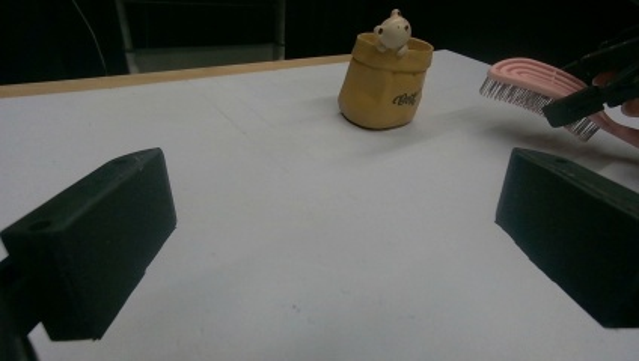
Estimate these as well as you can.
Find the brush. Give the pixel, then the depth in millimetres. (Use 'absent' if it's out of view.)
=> x=540, y=89, 311 mm
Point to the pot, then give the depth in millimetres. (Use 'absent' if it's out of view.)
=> x=385, y=81, 300 mm
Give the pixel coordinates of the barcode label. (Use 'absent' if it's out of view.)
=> absent
